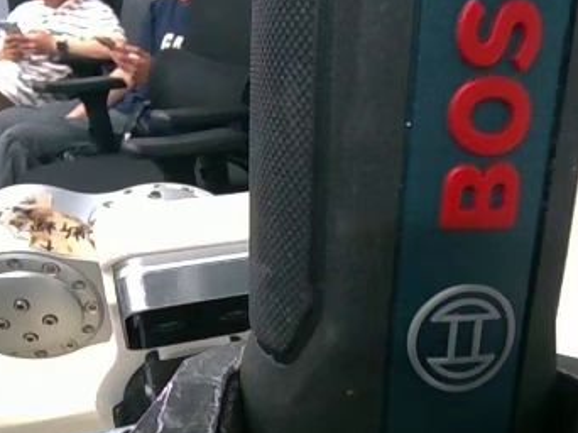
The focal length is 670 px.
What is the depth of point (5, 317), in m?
0.248
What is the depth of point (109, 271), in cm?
16.3
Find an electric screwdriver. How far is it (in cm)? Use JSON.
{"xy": [416, 164], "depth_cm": 6.0}
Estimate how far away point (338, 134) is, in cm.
6.1
